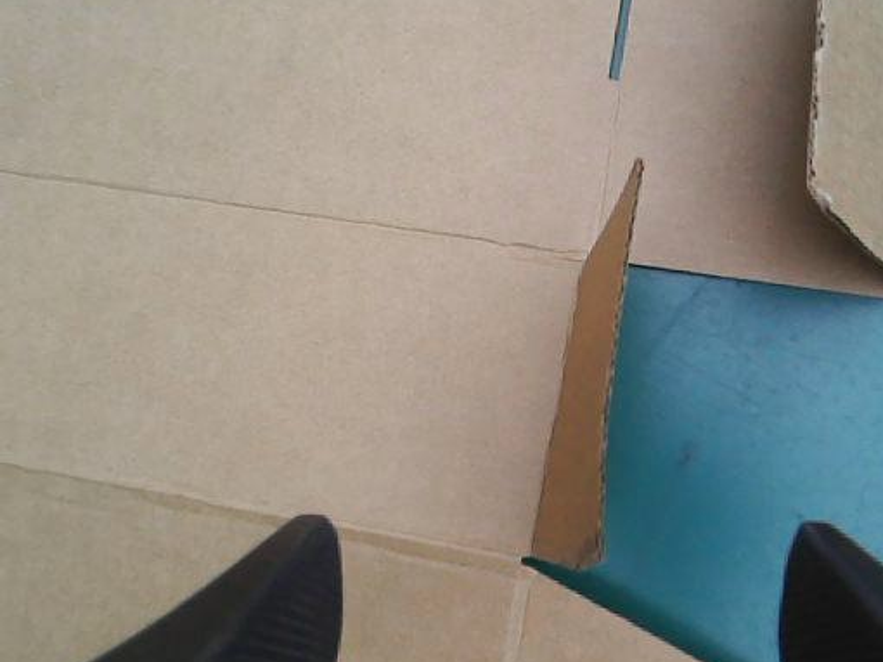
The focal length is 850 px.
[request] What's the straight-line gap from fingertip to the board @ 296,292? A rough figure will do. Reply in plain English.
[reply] Roughly 8 in.
